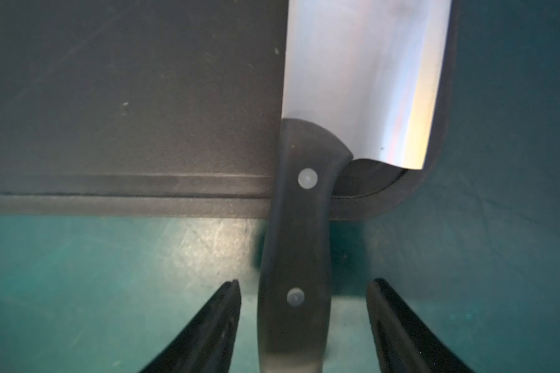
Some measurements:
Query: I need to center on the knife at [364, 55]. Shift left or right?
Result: That's right.
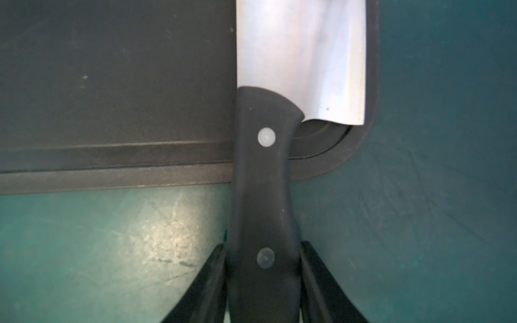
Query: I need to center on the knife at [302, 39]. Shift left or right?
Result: That's right.
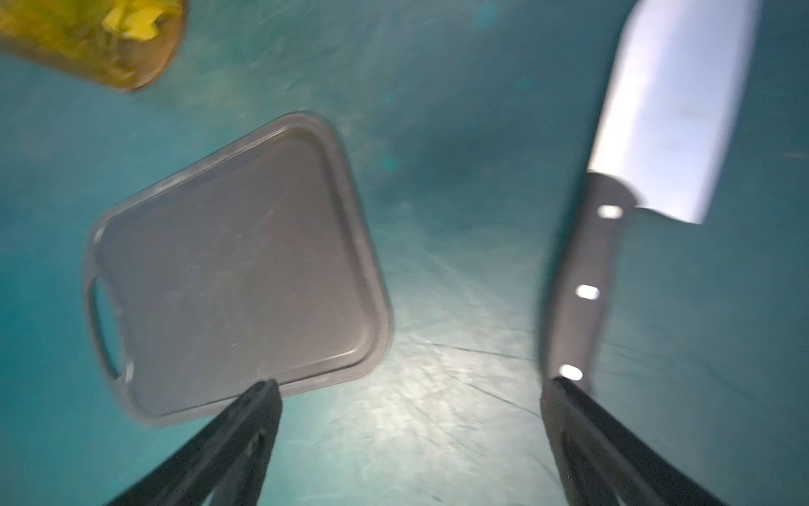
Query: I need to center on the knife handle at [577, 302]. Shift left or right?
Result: That's right.
